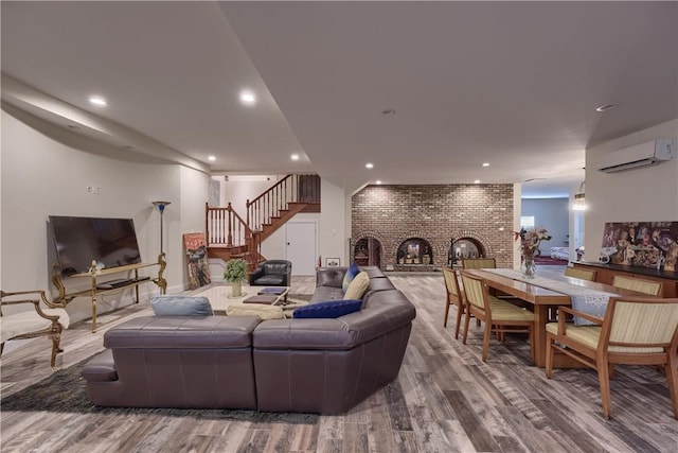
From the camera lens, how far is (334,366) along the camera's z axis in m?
2.09

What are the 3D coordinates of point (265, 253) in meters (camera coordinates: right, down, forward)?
(-2.10, 0.75, 8.55)

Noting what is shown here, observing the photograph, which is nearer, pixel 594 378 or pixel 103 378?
pixel 103 378

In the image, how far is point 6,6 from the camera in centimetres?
205

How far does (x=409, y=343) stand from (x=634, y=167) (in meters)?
3.77

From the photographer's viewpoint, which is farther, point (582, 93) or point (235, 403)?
point (582, 93)

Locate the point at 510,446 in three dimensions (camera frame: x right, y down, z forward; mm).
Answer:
(1089, 1396, 1913)

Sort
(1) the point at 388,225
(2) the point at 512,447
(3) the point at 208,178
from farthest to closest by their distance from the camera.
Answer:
(1) the point at 388,225, (3) the point at 208,178, (2) the point at 512,447

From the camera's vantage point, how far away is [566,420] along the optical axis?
216 centimetres

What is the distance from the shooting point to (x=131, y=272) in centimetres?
543

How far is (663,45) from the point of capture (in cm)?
199

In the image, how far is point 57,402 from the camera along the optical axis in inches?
93.4

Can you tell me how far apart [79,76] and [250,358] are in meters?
3.24

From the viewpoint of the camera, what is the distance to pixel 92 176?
4.67 m

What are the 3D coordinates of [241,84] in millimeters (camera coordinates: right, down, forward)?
(-1024, -1484, 3141)

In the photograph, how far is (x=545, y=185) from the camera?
953 cm

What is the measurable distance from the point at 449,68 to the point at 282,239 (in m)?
6.87

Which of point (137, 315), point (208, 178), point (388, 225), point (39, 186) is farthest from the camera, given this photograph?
point (388, 225)

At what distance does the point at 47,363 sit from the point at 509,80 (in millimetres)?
5116

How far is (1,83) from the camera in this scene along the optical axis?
118 inches

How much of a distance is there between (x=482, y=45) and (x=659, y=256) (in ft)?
12.7

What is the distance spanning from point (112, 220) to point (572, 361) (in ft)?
21.1

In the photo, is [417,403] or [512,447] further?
[417,403]
